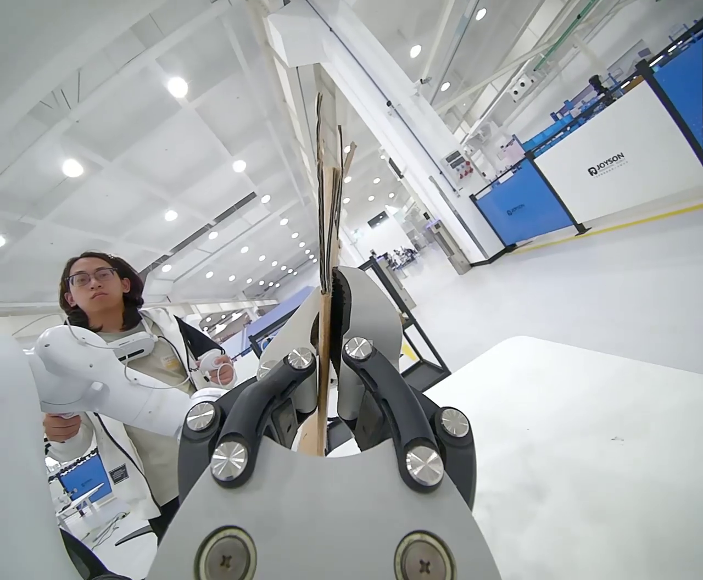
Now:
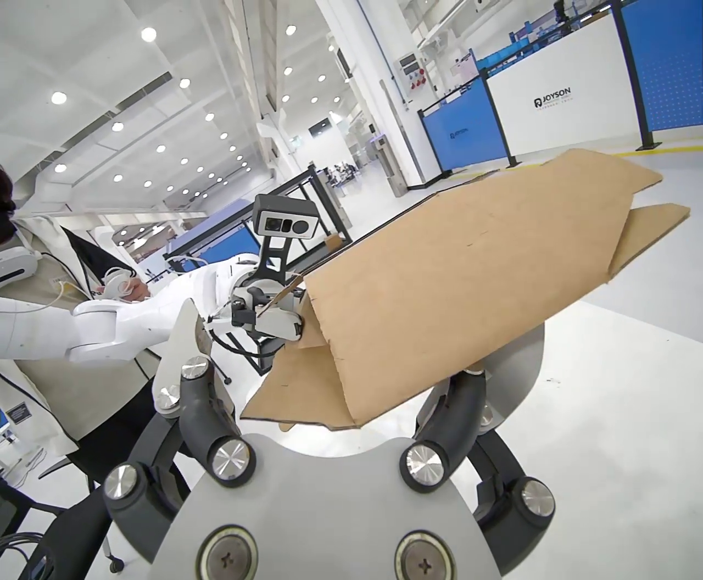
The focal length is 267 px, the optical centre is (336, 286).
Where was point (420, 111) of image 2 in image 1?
[472, 195]
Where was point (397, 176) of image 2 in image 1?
[458, 255]
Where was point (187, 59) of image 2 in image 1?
[268, 181]
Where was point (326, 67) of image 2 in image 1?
[380, 171]
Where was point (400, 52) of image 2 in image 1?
[444, 152]
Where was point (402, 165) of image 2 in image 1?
[462, 244]
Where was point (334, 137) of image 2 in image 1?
[391, 226]
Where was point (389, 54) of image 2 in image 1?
[434, 155]
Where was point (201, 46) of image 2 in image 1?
[282, 171]
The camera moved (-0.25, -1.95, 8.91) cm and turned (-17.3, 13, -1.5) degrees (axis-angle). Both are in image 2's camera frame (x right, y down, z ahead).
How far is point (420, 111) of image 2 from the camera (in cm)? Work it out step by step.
Match in image 1: (472, 195)
Lens distortion: too large to triangulate
Depth by eye ~ 368.7 cm
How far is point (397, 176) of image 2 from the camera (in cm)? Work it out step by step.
Match in image 1: (458, 255)
Lens distortion: small
With the camera's turn undone = (458, 255) rotated by (17.3, -13, 1.5) degrees = (399, 176)
Disparity in x = 399 - 397 = 2 px, too small to triangulate
Depth by eye ~ 443.4 cm
